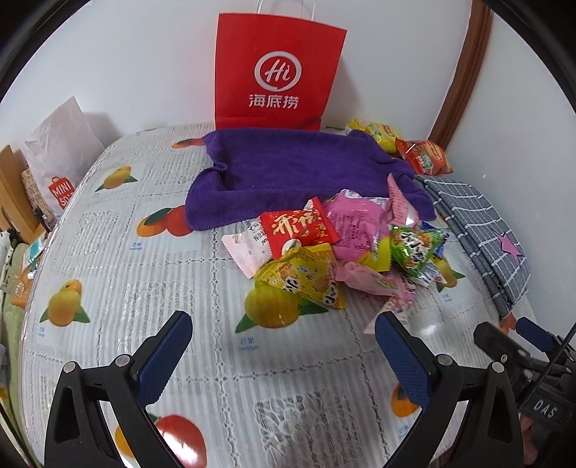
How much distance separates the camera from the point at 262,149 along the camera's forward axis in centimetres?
37.5

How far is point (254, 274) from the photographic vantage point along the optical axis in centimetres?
21.5

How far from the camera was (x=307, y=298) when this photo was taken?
206 mm

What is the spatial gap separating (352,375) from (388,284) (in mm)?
90

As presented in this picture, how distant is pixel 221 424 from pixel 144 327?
10.9cm

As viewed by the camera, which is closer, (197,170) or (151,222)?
(151,222)

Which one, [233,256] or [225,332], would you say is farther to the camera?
[233,256]

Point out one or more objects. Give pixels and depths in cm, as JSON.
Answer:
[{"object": "yellow packet", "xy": [306, 281], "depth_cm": 18.4}, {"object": "table", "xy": [108, 252], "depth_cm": 20.5}]

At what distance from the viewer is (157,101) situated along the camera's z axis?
14.72 inches

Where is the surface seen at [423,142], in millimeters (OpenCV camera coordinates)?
(363, -281, 444)

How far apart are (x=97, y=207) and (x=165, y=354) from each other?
313 mm

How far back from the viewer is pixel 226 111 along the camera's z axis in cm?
36.0

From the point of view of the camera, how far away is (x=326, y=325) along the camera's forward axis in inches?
7.62

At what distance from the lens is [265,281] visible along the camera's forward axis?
211 millimetres

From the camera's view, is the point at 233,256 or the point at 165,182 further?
the point at 165,182

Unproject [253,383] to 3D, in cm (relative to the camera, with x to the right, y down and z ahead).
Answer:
(-2.5, 10.7, 15.3)

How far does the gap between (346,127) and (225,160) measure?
1.190 feet

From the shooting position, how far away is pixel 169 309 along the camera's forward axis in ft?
0.60
